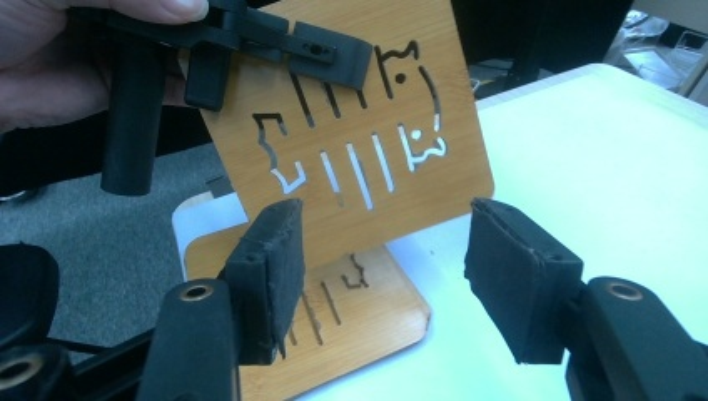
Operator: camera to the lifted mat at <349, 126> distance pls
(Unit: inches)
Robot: 7.7
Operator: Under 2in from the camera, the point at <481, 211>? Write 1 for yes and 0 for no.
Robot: 0
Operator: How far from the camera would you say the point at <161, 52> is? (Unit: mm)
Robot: 180
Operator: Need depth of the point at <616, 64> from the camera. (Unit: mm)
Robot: 1705
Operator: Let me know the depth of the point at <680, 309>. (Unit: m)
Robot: 0.237
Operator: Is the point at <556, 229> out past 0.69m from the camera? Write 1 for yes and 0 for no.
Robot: 0
